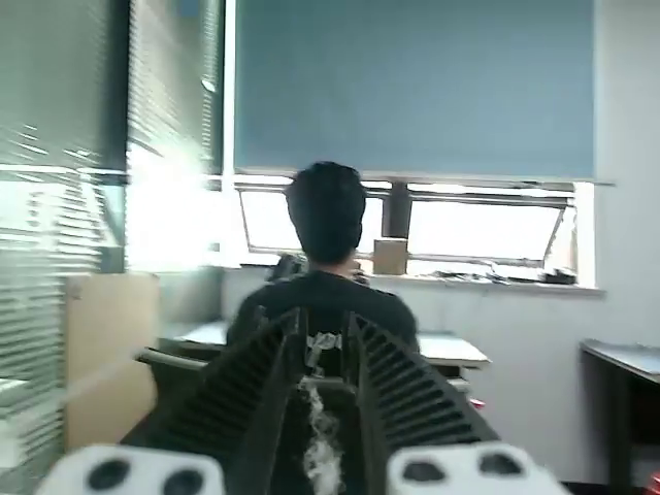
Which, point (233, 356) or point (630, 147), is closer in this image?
point (233, 356)

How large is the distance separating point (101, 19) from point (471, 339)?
1864mm

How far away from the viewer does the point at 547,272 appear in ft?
7.306

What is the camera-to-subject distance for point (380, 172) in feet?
6.961

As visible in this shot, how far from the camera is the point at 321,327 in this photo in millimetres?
916

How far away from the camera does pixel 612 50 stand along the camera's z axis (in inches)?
82.56

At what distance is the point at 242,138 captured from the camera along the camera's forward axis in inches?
85.02

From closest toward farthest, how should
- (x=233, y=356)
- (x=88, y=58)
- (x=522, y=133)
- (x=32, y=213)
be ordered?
(x=233, y=356), (x=32, y=213), (x=88, y=58), (x=522, y=133)

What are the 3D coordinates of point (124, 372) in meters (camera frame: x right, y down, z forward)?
(-0.613, 0.352, 1.317)

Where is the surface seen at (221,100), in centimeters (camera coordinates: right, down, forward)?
(-56.0, -68.7, 217.2)

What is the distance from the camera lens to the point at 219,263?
7.072 feet

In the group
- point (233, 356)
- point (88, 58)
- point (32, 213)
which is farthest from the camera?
point (88, 58)

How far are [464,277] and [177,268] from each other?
128.1cm

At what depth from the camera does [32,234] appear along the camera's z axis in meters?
1.032

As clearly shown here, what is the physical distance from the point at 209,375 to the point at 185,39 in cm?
202.4

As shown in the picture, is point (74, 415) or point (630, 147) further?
point (630, 147)

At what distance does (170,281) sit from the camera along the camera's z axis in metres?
1.658

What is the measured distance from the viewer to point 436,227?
7.416 feet

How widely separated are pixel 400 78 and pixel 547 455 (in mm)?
1826

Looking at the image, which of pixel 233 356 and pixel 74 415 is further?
pixel 74 415

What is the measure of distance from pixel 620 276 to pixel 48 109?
2.269m

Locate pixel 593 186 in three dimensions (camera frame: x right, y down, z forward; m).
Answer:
(1.141, -0.280, 2.115)

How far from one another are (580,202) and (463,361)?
0.999 meters
